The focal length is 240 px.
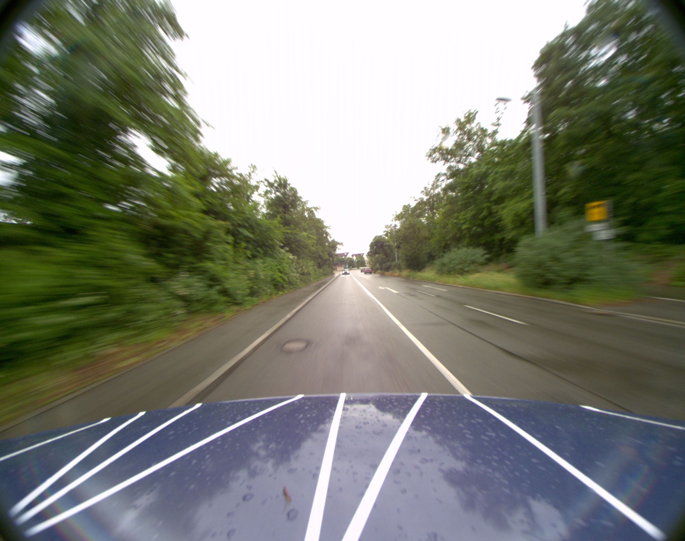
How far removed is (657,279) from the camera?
10.3 m

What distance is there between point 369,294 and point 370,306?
3229mm

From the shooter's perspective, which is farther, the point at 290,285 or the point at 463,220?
the point at 463,220

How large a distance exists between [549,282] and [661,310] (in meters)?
3.43

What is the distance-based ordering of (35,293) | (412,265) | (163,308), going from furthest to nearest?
(412,265) > (163,308) > (35,293)

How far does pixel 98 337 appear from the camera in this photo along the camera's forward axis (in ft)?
16.2

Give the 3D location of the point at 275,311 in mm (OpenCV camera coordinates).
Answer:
(-2570, 1445, 9044)

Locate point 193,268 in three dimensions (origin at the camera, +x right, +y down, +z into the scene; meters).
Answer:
(-5.15, -0.15, 8.23)

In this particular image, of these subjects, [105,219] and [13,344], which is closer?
[13,344]

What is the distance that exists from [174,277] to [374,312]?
6170 mm

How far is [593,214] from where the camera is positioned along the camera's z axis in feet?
27.1

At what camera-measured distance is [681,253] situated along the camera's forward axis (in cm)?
1109

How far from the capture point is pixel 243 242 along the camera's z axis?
13.2m

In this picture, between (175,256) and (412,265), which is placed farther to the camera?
(412,265)

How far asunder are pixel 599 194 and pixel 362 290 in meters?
15.1

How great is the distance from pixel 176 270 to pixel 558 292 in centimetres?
1333

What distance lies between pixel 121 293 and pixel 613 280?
1324cm

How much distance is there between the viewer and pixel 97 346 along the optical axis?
4522mm

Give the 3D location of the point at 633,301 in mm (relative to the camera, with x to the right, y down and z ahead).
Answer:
(8763, 837, 7278)

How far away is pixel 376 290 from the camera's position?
14.6m

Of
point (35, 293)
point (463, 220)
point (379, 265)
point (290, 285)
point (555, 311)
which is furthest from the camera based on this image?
point (379, 265)

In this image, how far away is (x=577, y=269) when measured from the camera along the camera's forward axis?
7990 millimetres

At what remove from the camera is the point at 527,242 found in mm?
10246
